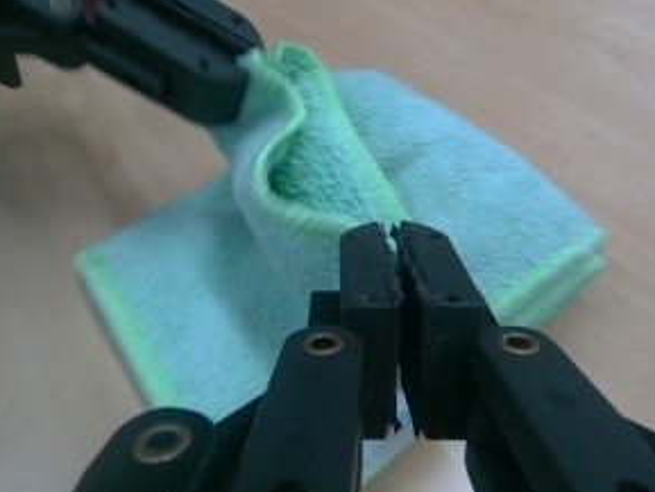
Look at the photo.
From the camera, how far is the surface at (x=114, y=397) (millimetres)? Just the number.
151
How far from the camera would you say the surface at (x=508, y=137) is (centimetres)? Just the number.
20.8
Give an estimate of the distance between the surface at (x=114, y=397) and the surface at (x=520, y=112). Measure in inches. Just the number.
7.8
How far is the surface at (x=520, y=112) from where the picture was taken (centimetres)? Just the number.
21.9
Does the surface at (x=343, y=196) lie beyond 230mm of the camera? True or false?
false
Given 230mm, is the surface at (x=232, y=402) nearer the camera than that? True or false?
true
